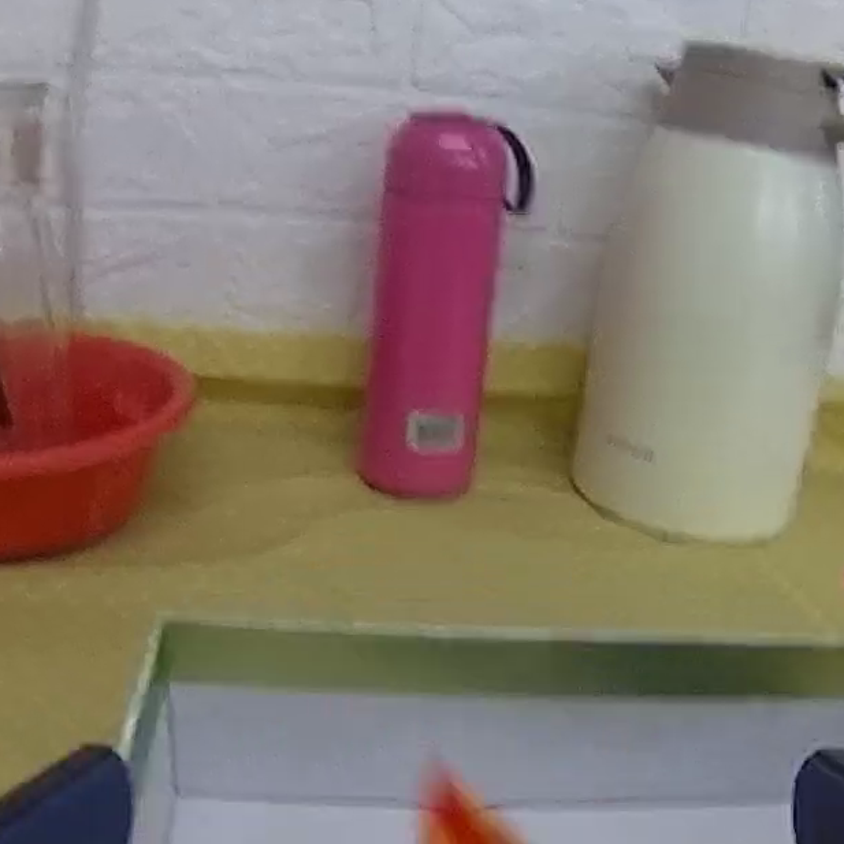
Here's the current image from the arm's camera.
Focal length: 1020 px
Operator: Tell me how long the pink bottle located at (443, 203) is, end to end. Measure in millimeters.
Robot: About 199 mm, I think.
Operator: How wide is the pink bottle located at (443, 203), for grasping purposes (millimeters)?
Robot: Looks like 60 mm.
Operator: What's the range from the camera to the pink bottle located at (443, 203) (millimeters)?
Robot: The depth is 484 mm.
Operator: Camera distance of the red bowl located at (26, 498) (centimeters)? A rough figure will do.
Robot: The depth is 40 cm.
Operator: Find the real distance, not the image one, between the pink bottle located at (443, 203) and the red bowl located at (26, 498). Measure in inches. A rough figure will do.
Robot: Approximately 9 in.
